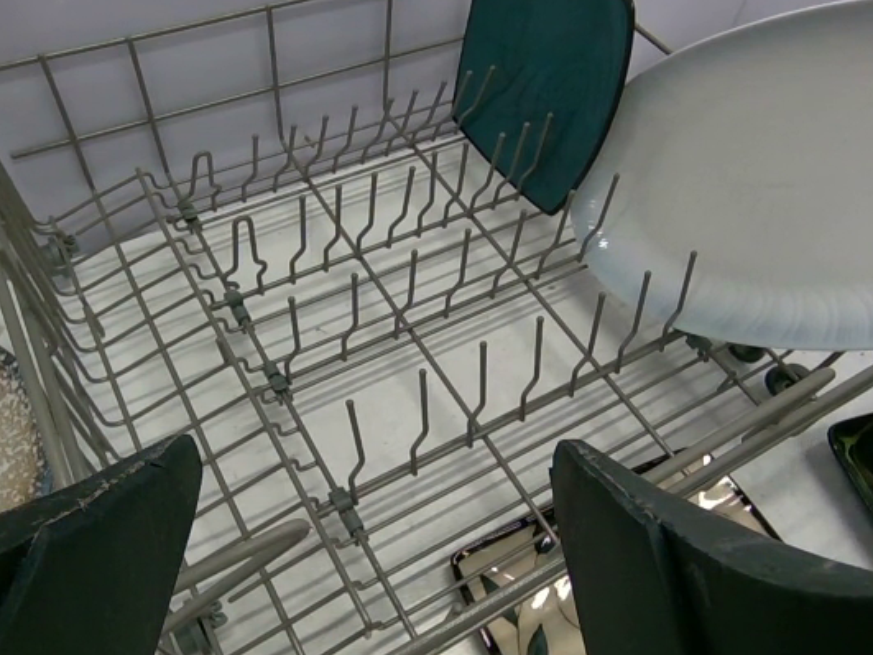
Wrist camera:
> If the plate seen at (771, 150) were pushed directly away from the centre of the photo, which way would it move in the image, left or right?
A) left B) right
B
> Pushing the plate seen at (771, 150) from its right side in the image, would it travel toward the middle or the edge of the photo?
A) the edge B) the middle
B
